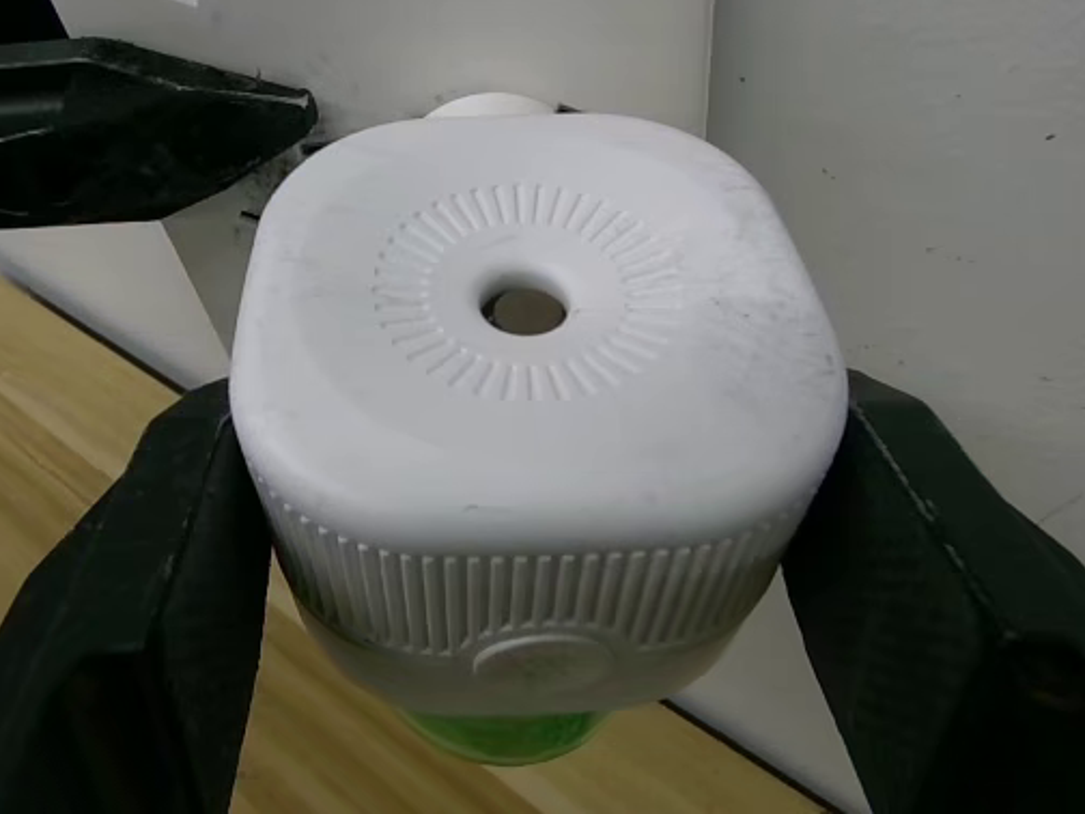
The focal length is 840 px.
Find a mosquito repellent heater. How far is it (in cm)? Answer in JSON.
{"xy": [534, 371], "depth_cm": 7.3}
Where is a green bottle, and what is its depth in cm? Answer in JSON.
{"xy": [498, 735], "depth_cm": 9.2}
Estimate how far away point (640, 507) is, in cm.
6.4
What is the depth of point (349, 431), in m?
0.068
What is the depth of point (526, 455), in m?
0.067
